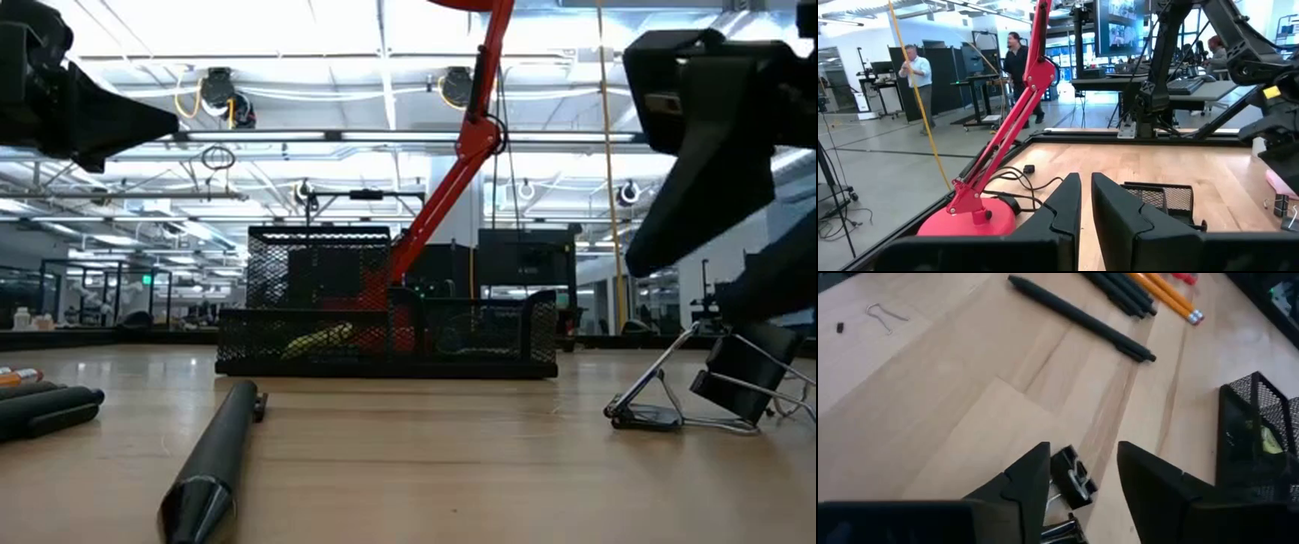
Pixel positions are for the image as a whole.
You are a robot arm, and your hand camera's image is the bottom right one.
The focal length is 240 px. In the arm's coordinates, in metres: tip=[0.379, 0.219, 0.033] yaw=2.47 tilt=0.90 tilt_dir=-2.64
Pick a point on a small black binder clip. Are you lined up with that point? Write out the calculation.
Small black binder clip: at (1072, 476)
Going straight down, the gripper lands at: (1046, 468)
Error right in the picture ≈ 0.013 m
Error up in the picture ≈ -0.005 m
Picture right, in the arm's axes = (cos(yaw), sin(yaw)) = (cos(2.47), sin(2.47)) = (-0.783, 0.622)
Picture up, in the arm's axes = (-sin(yaw), cos(yaw)) = (-0.622, -0.783)
Move = error right × picture right + error up × picture up = 0.013 × (-0.783, 0.622) + (-0.005) × (-0.622, -0.783) = (-0.007, 0.012) m
Goal = tip + move = (0.379, 0.219) + (-0.007, 0.012) = (0.372, 0.231) m
Length of the move = √((-0.007)² + 0.012²) = 0.014 m
Lined up (within 0.02 m)? 0.014 < 0.02, so yes
